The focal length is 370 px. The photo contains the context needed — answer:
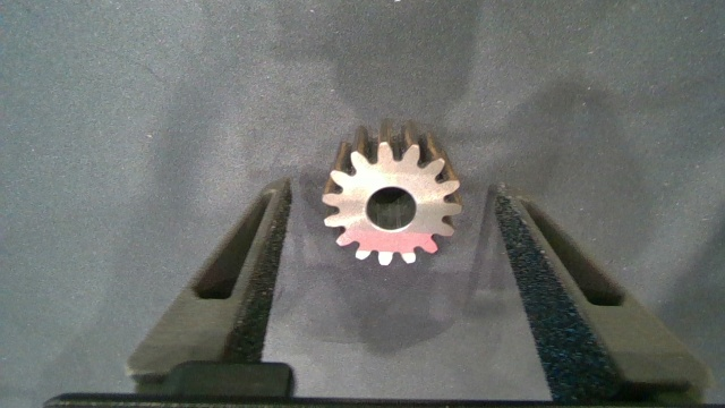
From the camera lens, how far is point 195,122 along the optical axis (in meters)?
0.124

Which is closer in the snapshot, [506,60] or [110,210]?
[506,60]

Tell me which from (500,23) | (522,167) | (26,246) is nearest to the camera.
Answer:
(500,23)

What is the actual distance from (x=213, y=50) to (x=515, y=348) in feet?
0.571

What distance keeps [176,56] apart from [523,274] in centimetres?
12.4

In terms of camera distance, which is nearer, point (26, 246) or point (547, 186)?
point (547, 186)

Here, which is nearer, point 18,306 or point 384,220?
point 384,220

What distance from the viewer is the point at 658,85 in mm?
114

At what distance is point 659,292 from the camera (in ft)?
0.501

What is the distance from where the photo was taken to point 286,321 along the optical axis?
0.547 ft

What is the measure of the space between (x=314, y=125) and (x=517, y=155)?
0.070 metres

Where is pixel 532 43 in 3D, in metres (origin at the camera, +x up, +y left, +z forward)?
(0.048, -0.051, 0.110)

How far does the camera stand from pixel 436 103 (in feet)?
0.389

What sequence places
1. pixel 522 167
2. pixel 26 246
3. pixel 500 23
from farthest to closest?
pixel 26 246, pixel 522 167, pixel 500 23

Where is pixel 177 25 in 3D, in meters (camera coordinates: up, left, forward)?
(0.054, 0.056, 0.110)

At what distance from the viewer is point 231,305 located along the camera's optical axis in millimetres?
74

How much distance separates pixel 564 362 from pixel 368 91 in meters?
0.091

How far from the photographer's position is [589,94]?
116mm

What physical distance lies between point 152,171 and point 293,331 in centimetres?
9.2

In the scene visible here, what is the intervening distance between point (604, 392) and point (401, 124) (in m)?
0.088

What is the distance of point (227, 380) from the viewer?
6.1 centimetres

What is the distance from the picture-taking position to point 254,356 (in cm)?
8.1

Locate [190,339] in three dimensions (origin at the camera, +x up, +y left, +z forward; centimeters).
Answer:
(-2.5, 3.2, 6.8)
